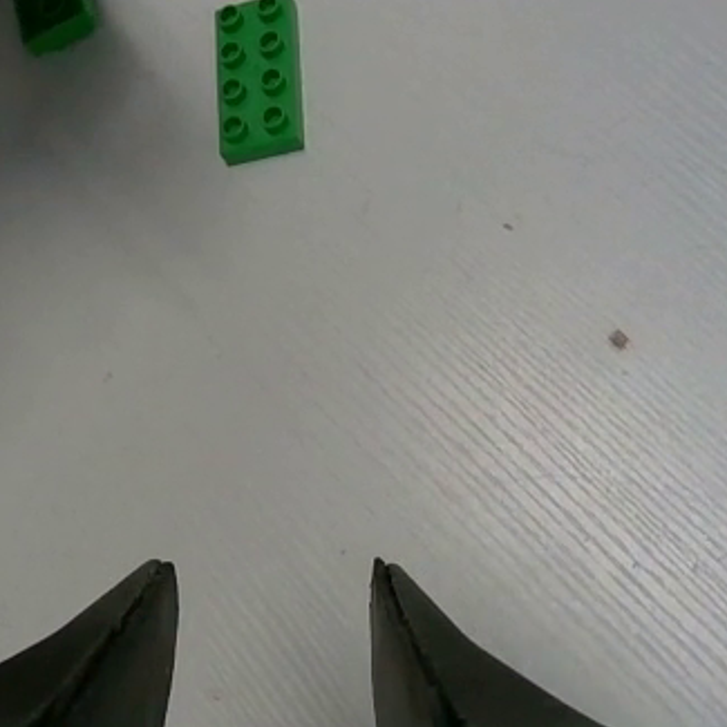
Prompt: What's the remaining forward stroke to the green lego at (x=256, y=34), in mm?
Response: 267 millimetres more.

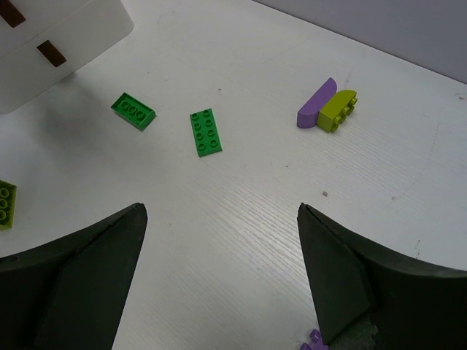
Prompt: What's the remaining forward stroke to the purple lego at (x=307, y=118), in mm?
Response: 192 millimetres more.

